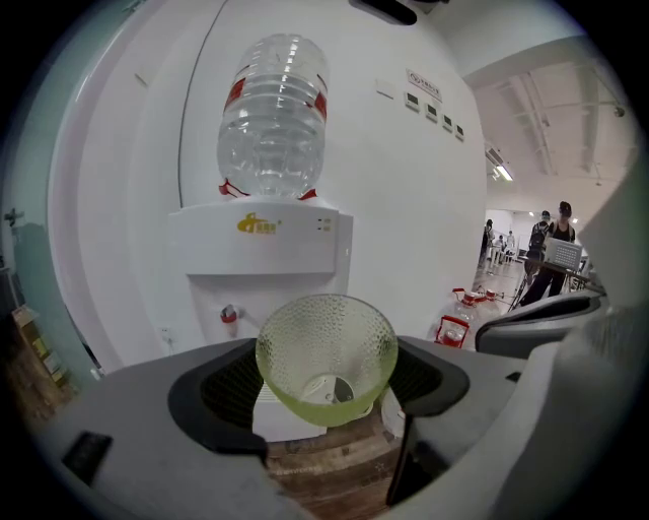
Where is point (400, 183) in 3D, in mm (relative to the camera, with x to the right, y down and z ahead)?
(309, -323, 562)

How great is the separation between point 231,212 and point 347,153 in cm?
47.8

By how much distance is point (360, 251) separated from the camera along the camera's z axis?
0.584 metres

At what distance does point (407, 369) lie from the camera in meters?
0.068

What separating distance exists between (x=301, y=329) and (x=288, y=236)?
149 mm

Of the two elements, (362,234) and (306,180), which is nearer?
(306,180)

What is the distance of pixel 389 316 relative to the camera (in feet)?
2.345

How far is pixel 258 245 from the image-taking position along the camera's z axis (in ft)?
0.689

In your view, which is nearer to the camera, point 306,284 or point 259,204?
point 259,204

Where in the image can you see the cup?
[327, 355]

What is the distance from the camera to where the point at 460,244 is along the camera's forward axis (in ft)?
2.500

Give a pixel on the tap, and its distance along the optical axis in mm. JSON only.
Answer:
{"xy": [228, 314], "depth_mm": 209}

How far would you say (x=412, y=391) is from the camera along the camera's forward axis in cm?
6.1

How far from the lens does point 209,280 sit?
0.215m

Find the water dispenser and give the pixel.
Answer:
[259, 249]

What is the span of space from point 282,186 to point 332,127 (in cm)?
37.6

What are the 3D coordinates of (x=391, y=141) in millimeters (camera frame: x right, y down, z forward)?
(273, -492, 510)

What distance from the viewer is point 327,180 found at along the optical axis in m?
0.488

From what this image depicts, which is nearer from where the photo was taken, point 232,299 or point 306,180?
point 232,299

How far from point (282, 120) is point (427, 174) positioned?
0.691 m
